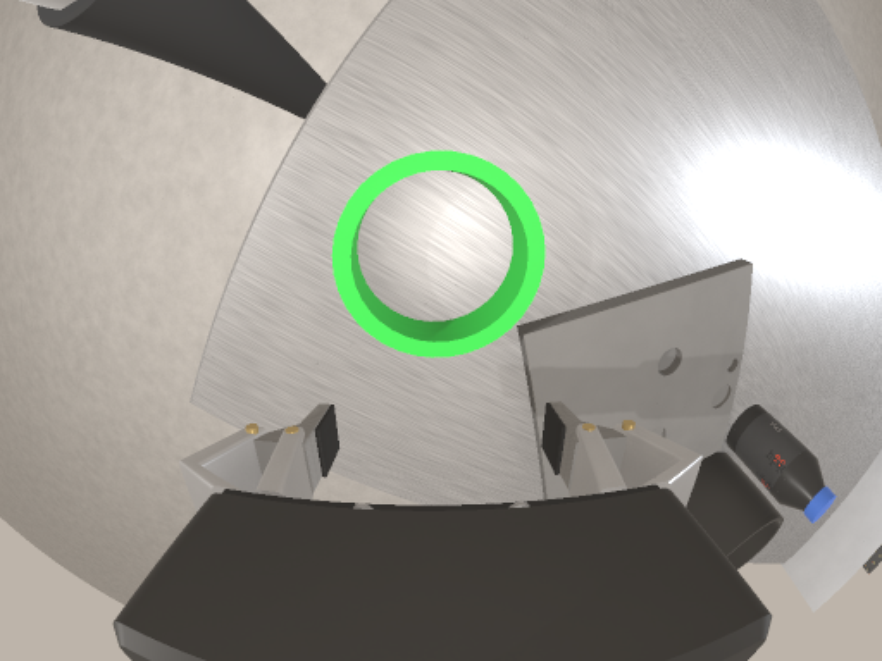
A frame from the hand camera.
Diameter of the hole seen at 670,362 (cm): 2
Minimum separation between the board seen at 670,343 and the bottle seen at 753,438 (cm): 2
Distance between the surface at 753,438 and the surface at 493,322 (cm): 28
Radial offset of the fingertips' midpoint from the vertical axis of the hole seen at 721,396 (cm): 23
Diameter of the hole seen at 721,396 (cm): 2
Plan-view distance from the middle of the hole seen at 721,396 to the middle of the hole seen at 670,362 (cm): 8
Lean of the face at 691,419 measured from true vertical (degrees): 90
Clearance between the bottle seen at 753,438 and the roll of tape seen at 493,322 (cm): 26
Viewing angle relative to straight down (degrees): 25
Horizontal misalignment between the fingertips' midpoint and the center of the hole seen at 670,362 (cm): 15
